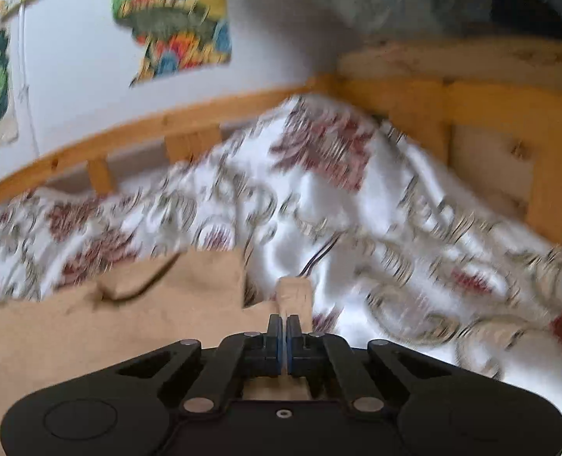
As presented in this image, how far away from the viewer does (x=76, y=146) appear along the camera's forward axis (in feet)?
1.677

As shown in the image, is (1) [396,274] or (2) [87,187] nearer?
(1) [396,274]

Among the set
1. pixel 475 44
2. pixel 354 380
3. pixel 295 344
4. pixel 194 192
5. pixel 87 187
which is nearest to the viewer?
pixel 354 380

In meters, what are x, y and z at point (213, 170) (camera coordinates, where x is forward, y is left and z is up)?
(0.470, 0.111, 0.096)

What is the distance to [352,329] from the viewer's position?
18.2 cm

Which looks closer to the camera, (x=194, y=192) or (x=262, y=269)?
(x=262, y=269)

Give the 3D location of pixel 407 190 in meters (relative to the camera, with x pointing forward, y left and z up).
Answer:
(0.333, -0.154, 0.048)

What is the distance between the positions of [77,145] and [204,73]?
324 millimetres

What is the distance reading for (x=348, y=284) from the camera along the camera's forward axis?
0.740 feet

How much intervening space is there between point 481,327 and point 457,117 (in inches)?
10.24

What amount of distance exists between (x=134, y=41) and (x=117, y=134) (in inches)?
9.18

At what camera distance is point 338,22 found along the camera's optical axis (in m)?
0.574

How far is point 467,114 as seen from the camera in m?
0.268

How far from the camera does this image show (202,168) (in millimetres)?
485

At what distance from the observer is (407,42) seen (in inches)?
12.85

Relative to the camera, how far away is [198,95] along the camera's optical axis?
600 millimetres

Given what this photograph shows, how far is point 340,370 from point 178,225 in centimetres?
36.1
